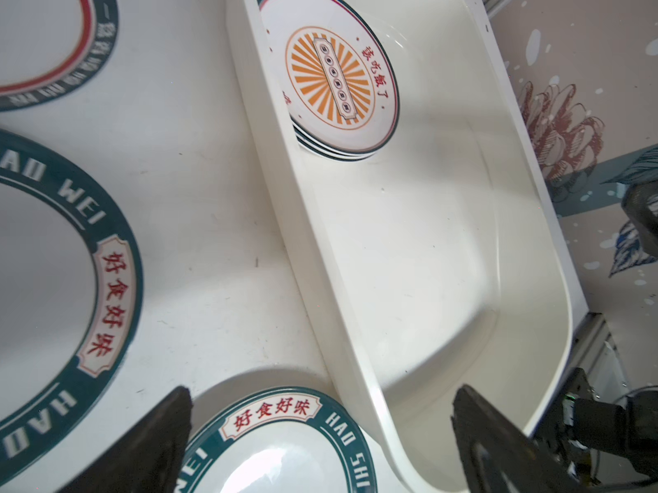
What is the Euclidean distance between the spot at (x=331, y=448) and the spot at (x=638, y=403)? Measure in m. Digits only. 0.444
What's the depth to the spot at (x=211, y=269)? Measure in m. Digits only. 0.214
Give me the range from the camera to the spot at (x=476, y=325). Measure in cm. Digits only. 37.5
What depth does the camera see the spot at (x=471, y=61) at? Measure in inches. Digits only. 14.2
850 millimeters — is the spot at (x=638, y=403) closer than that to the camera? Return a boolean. true
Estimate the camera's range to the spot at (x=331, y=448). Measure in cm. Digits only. 23.4
